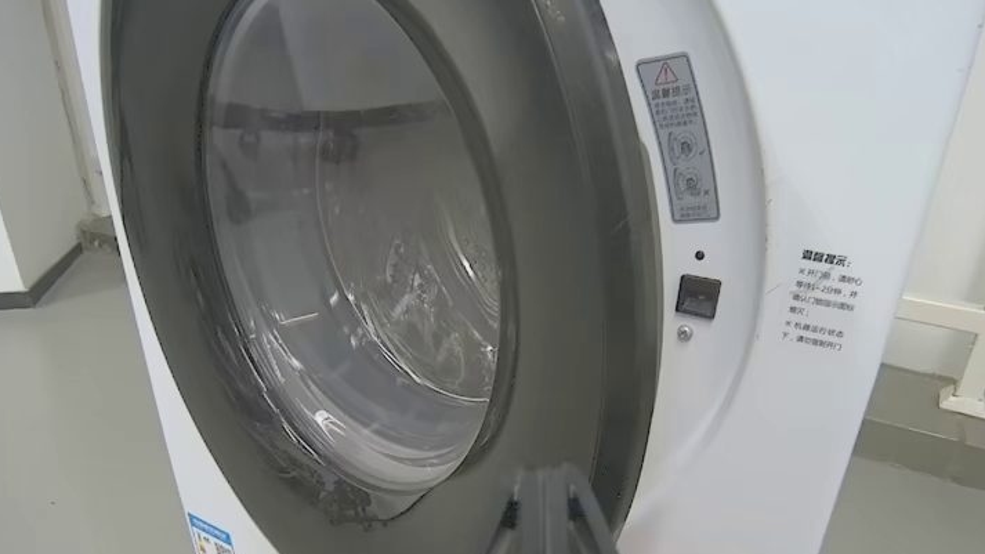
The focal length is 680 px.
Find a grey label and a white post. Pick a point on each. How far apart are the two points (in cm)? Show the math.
Grey label: at (666, 73), depth ≈ 33.3 cm
White post: at (960, 398), depth ≈ 104.2 cm
Difference in the image plane ≈ 64.8 cm
Depth difference = 104.2 − 33.3 = 70.9 cm
Straight-line distance = √(difference in the image plane² + depth difference²) = √(64.8² + 70.9²) = 96.1 cm
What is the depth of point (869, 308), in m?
0.314
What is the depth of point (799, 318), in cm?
33.0
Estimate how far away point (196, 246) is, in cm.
50.7
